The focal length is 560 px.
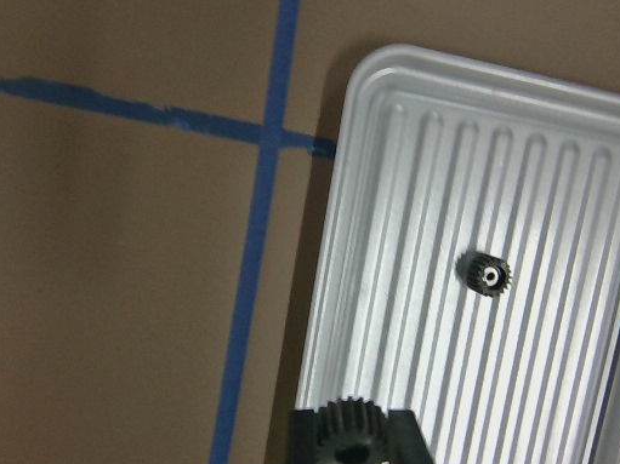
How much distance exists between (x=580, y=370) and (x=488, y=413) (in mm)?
66

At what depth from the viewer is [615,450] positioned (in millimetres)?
358

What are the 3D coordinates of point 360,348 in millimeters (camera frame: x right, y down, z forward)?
(30, 68, 326)

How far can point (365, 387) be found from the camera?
32.9 cm

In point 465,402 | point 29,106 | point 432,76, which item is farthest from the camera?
point 465,402

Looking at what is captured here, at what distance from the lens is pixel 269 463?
32.7 centimetres

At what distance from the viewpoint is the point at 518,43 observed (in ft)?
1.083

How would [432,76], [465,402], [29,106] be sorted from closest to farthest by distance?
1. [29,106]
2. [432,76]
3. [465,402]

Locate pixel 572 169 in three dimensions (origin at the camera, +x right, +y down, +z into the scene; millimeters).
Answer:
(157, -38, 340)

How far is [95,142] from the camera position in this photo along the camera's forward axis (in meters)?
0.296

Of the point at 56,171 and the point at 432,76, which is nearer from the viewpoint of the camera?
the point at 56,171

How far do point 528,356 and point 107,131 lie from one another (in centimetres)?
27.8

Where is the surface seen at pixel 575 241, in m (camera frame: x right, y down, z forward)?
(0.162, 0.006, 0.345)

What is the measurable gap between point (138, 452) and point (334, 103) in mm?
224

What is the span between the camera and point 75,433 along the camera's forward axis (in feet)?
1.008

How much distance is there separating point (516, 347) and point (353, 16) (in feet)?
0.714

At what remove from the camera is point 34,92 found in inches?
11.37

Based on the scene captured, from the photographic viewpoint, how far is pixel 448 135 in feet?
1.067

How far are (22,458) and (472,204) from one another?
0.289 meters

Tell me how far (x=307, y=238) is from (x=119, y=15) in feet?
0.502

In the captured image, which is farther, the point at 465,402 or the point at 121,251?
the point at 465,402

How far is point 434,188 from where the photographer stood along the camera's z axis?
32.5 centimetres
